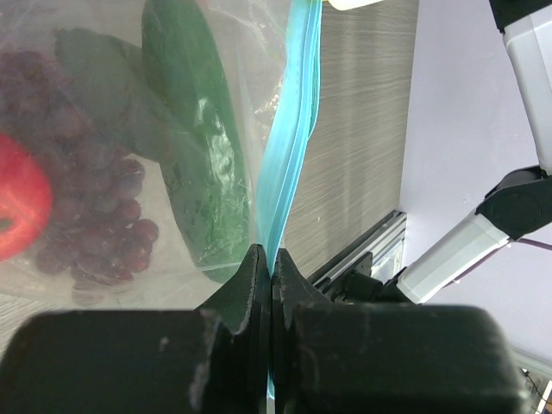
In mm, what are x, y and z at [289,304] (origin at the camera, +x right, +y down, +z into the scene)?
(3, 23, 81)

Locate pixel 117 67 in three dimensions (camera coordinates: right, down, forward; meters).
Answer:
(-0.135, -0.120, 0.285)

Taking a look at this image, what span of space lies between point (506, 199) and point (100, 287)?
1.517ft

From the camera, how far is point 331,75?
49.3cm

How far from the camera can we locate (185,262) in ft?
1.157

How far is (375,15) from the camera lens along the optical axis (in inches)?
21.65

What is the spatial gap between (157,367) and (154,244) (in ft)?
1.048

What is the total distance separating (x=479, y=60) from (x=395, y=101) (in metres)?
0.176

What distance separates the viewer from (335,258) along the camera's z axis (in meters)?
0.640

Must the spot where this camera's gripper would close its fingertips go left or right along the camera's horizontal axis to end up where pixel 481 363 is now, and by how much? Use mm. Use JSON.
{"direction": "right", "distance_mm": 22}

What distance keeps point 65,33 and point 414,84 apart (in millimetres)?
692

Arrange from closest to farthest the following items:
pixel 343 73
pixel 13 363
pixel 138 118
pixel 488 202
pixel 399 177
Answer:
pixel 13 363, pixel 138 118, pixel 488 202, pixel 343 73, pixel 399 177

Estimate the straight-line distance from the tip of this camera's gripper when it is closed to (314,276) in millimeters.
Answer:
458

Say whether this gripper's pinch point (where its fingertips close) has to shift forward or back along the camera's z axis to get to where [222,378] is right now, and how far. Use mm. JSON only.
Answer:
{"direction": "back", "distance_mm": 107}

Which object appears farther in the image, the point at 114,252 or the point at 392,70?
the point at 392,70

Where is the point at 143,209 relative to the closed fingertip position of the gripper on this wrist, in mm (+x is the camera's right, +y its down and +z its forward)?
(-122, -18, 170)

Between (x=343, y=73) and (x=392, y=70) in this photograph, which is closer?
(x=343, y=73)

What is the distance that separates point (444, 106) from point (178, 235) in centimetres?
64.8

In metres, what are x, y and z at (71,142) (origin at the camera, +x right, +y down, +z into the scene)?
(-0.165, -0.053, 0.270)

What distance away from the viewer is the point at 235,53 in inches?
13.49

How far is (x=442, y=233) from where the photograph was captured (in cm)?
83.9

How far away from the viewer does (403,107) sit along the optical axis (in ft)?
2.362

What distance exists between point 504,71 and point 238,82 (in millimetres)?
569

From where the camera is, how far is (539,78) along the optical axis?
365mm

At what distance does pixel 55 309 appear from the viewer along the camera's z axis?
279 mm

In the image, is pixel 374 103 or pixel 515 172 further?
pixel 374 103

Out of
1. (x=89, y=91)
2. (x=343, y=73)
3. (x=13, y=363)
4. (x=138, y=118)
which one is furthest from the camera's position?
(x=343, y=73)
